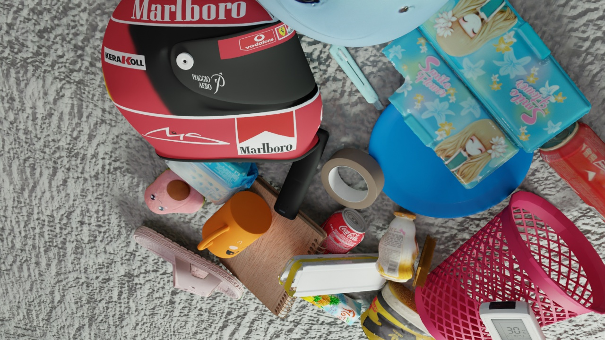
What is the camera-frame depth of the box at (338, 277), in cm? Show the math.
Edges: (279, 281), (380, 274)
True span across the line of sight ≈ 16.6 cm
Span in pixels = √((380 - 279)² + (281 - 274)²) = 101 px
Focal length ≈ 430 px
Distance = focal length × true span / span in pixels = 430 × 16.6 / 101 = 70.7 cm
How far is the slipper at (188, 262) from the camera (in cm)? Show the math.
Edges: (133, 237), (241, 297)
True span across the line of sight ≈ 23.5 cm
Span in pixels = √((241 - 133)² + (297 - 237)²) = 124 px
Distance = focal length × true span / span in pixels = 430 × 23.5 / 124 = 81.5 cm
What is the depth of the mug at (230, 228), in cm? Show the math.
Edges: (199, 250), (258, 194)
True span across the line of sight ≈ 13.0 cm
Span in pixels = √((258 - 199)² + (250 - 194)²) = 81 px
Distance = focal length × true span / span in pixels = 430 × 13.0 / 81 = 69.0 cm
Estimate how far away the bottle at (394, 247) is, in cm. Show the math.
Edges: (403, 212), (394, 281)
True span across the line of sight ≈ 11.3 cm
Span in pixels = √((403 - 394)² + (281 - 212)²) = 70 px
Distance = focal length × true span / span in pixels = 430 × 11.3 / 70 = 69.4 cm
